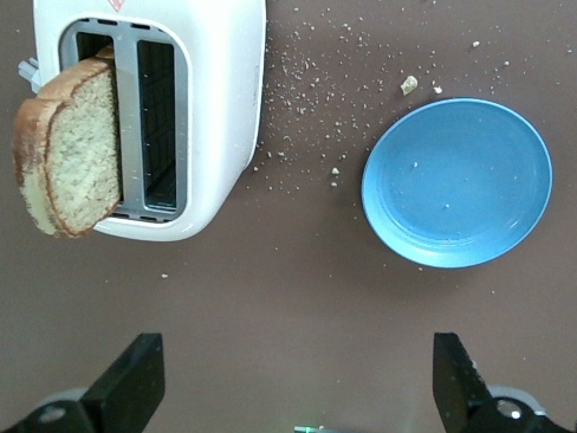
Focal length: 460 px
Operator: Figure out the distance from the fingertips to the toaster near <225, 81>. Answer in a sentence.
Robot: The straight-line distance between the gripper tips and the toaster near <225, 81> is 21.3 centimetres.
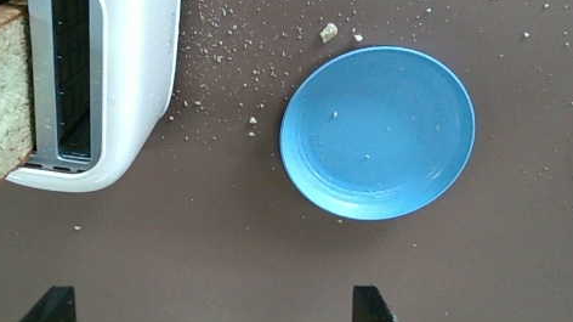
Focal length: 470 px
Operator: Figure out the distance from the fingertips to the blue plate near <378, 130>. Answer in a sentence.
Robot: The straight-line distance between the gripper tips and the blue plate near <378, 130> is 37.1 centimetres.
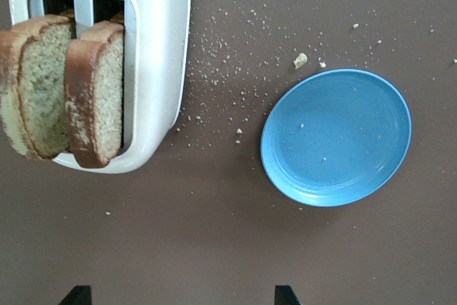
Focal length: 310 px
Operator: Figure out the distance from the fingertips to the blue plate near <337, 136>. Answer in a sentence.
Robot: The straight-line distance between the gripper tips and the blue plate near <337, 136> is 35.4 centimetres.
